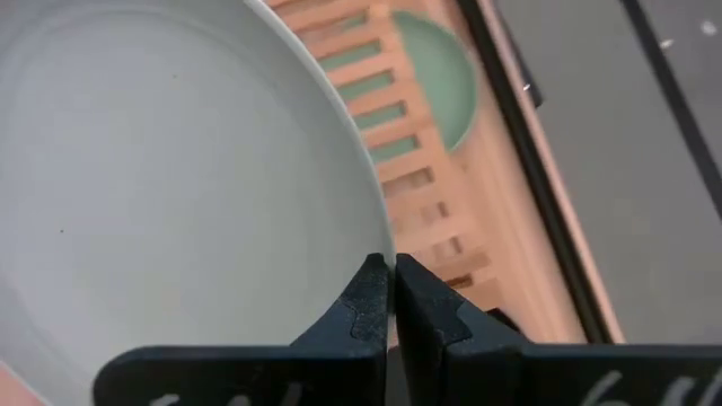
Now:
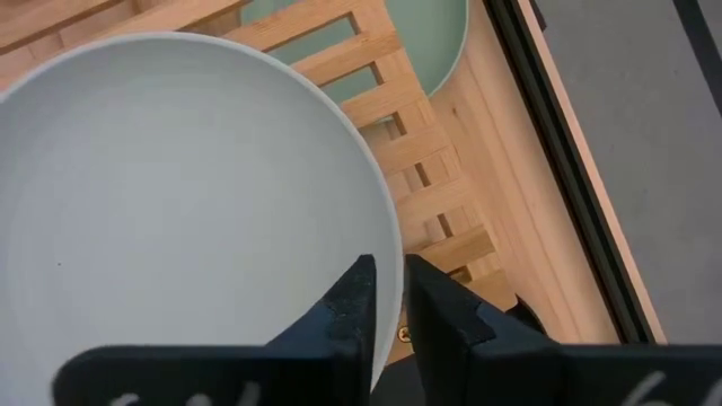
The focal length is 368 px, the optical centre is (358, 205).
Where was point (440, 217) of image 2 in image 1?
[454, 239]
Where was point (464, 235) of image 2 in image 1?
[470, 252]
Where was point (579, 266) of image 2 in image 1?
[562, 299]
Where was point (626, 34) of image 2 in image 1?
[621, 110]
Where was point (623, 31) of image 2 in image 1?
[618, 107]
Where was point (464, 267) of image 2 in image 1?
[468, 275]
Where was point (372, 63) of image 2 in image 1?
[414, 134]
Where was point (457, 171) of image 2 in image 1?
[467, 208]
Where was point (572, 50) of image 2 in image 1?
[572, 120]
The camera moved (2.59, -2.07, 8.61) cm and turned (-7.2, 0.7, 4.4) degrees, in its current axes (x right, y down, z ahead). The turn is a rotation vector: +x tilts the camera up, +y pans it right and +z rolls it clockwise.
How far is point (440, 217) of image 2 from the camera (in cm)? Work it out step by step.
In image 1: (454, 239)
Lens distortion: small
Corrected for the turn = (454, 239) rotated by (7.2, -0.7, -4.4) degrees = (450, 185)
Parallax in y = 185 - 217 = -32 px
Pixels from centre = 185 - 205 = -20 px
Depth = (focal length * move down - pixels from centre * move ahead) / parallax = (368 * (-2.07) - (-20) * 8.61) / (-32) = (-761.76 - (-172.2)) / (-32) = -589.56 / (-32) = 18.4 cm
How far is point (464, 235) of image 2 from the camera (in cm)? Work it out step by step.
In image 1: (470, 252)
Lens distortion: small
Corrected for the turn = (470, 252) rotated by (7.2, -0.7, -4.4) degrees = (466, 197)
Parallax in y = 197 - 235 = -38 px
Pixels from centre = 197 - 205 = -8 px
Depth = (focal length * move down - pixels from centre * move ahead) / parallax = (368 * (-2.07) - (-8) * 8.61) / (-38) = (-761.76 - (-68.88)) / (-38) = -692.88 / (-38) = 18.2 cm
